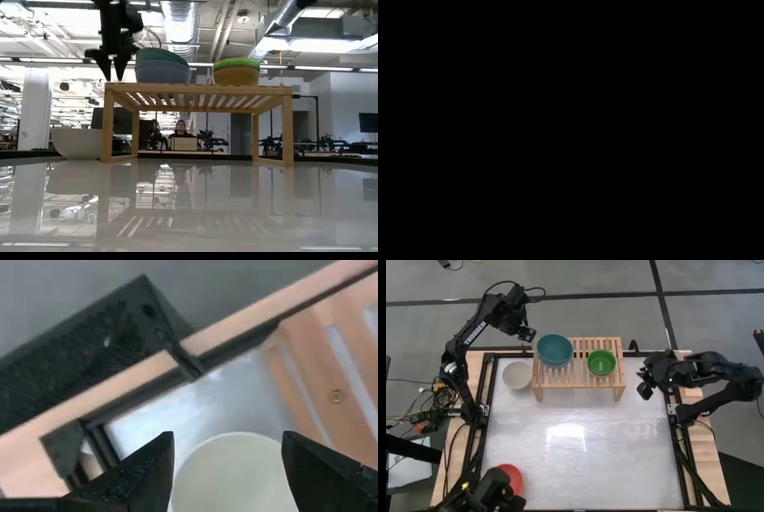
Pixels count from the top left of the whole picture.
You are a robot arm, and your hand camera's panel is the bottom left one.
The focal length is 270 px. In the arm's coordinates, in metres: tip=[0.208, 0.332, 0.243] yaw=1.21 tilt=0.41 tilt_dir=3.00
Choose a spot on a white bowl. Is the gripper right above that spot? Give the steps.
White bowl: pixel (239, 491)
Spot straight below the gripper: (230, 420)
Error right in the image ≈ 0.010 m
Error up in the image ≈ -0.091 m
Image right, in the arm's axes = (cos(yaw), sin(yaw)) = (cos(1.21), sin(1.21)) = (0.353, 0.936)
Image up, in the arm's axes = (-sin(yaw), cos(yaw)) = (-0.936, 0.353)
Move = error right × image right + error up × image up = 0.010 × (0.353, 0.936) + (-0.091) × (-0.936, 0.353) = (0.089, -0.023) m
New position = tip + move = (0.208, 0.332) + (0.089, -0.023) = (0.297, 0.309) m
Length of the move = √(0.089² + (-0.023)²) = 0.092 m
Lined up (within 0.02 m)? 0.092 ≥ 0.02, so no
